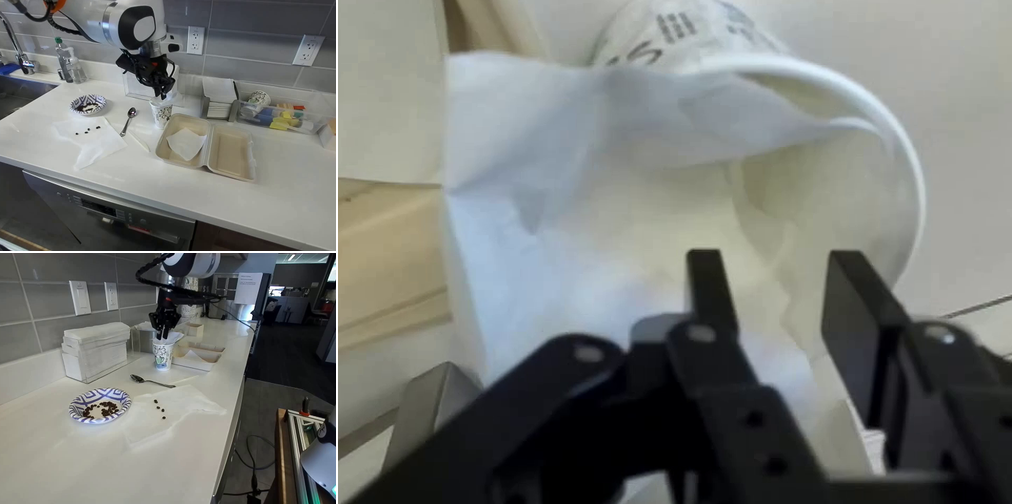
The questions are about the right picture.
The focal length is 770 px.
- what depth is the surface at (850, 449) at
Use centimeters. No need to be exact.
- 35 cm
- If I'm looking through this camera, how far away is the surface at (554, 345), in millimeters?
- 120 mm
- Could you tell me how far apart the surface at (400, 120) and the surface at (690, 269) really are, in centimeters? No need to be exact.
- 16 cm
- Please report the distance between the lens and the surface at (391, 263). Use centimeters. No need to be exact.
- 28 cm
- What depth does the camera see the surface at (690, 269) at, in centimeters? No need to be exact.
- 16 cm
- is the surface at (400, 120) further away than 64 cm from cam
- nope
